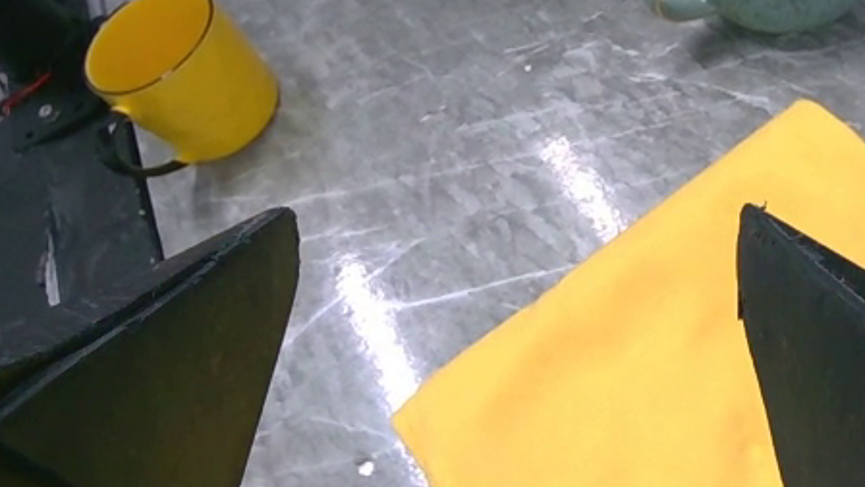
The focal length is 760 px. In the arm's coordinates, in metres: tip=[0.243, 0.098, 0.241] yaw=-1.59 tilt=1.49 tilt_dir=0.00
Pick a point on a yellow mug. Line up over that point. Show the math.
Yellow mug: at (201, 109)
Spot straight below the gripper: (647, 458)
Offset right in the picture ~ -0.252 m
Offset up in the picture ~ 0.203 m
Picture right, in the arm's axes = (cos(yaw), sin(yaw)) = (cos(-1.59), sin(-1.59)) = (-0.019, -1.000)
Picture up, in the arm's axes = (-sin(yaw), cos(yaw)) = (1.000, -0.019)
Move = offset right * picture right + offset up * picture up = -0.252 * (-0.019, -1.000) + 0.203 * (1.000, -0.019) = (0.208, 0.248) m
New position = tip + move = (0.243, 0.098) + (0.208, 0.248) = (0.451, 0.346) m
Length of the move = sqrt(0.208**2 + 0.248**2) = 0.324 m
Lined up already (within 0.02 m)? 0.324 >= 0.02, so no
